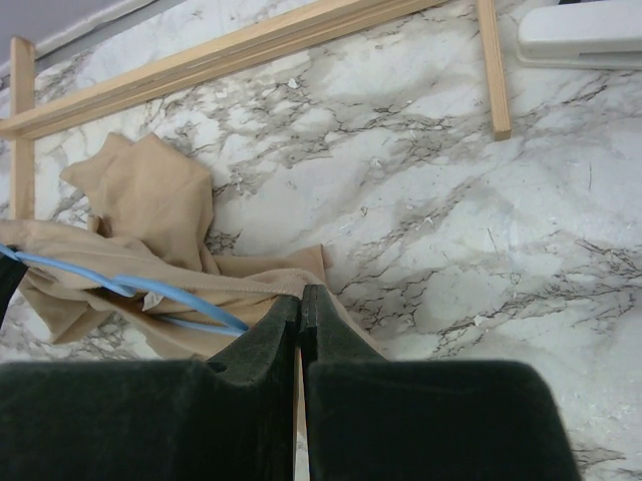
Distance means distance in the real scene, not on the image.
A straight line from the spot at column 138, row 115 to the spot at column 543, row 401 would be 52.9 centimetres long.
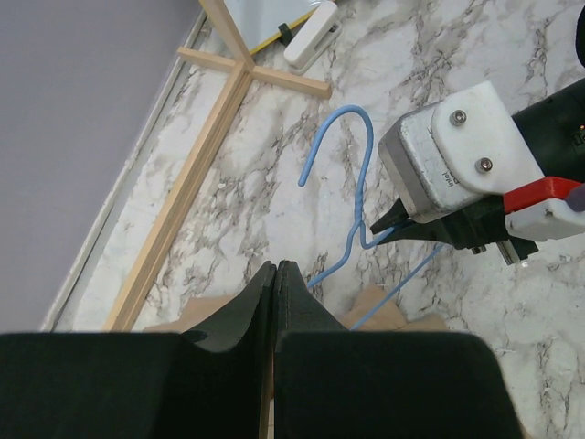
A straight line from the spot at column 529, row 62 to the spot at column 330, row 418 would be 58.6 centimetres long.
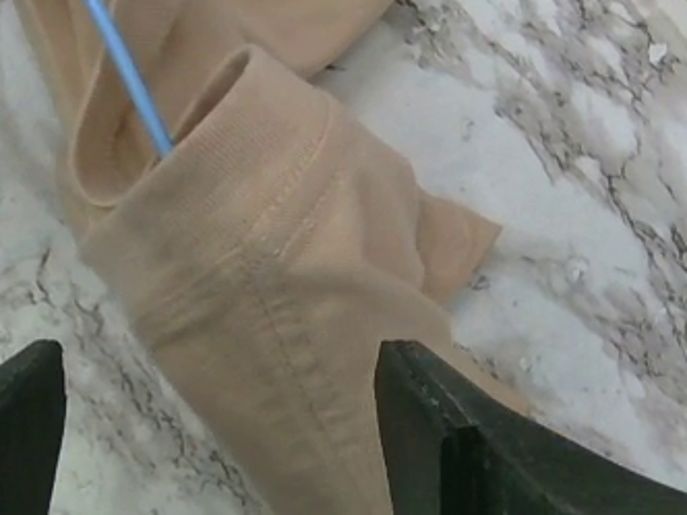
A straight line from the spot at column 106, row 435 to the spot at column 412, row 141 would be 20.4 centimetres long.
